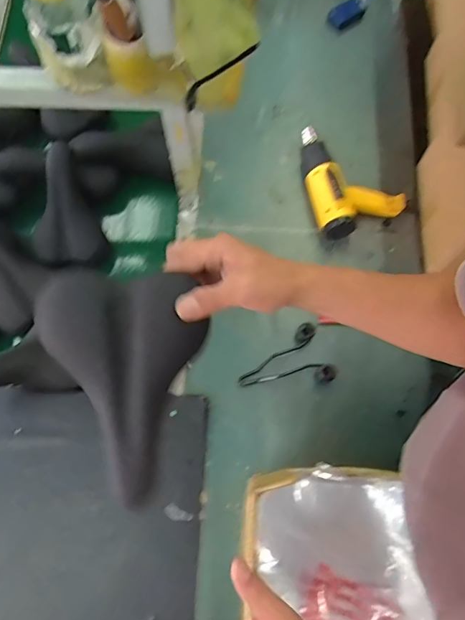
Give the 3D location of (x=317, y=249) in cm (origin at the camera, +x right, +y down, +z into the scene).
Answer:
(18.9, -13.3, 96.5)

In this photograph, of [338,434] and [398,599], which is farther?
[338,434]

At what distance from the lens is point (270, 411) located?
834mm

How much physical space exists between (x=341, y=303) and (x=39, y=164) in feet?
2.701

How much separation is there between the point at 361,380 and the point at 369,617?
397mm

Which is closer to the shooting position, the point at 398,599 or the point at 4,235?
the point at 398,599

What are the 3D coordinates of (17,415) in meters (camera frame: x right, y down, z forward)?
(-0.417, 0.206, 0.819)

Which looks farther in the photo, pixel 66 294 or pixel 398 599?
pixel 398 599

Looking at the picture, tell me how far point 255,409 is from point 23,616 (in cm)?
54.8

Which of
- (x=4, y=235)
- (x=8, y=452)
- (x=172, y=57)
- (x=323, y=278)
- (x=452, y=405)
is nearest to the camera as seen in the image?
(x=452, y=405)

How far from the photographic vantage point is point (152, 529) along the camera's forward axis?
763 mm

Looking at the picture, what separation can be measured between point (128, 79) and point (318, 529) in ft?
2.678

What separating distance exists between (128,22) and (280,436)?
715 mm

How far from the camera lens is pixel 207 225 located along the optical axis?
96.3 cm

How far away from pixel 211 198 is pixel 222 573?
77.2 cm

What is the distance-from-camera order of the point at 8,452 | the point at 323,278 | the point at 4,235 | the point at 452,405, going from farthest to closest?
the point at 4,235, the point at 8,452, the point at 323,278, the point at 452,405

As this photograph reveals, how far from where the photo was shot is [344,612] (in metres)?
0.668

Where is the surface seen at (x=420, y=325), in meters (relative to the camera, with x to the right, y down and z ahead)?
(0.201, 0.017, 0.461)

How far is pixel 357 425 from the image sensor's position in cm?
84.0

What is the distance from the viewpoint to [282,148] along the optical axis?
1.028m

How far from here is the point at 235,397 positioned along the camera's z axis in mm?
839

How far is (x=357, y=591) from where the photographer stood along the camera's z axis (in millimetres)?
682

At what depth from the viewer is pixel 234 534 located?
0.770 m
